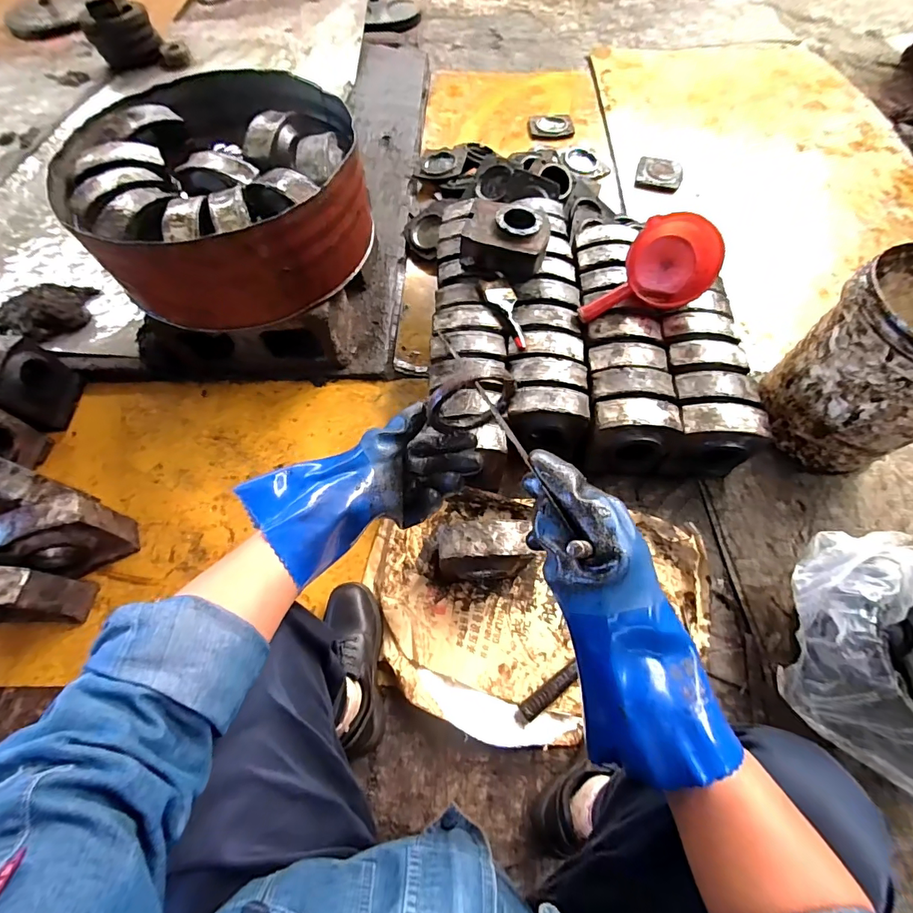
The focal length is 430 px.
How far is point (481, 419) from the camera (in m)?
0.410
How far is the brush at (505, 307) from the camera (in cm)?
93.9
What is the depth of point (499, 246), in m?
0.934
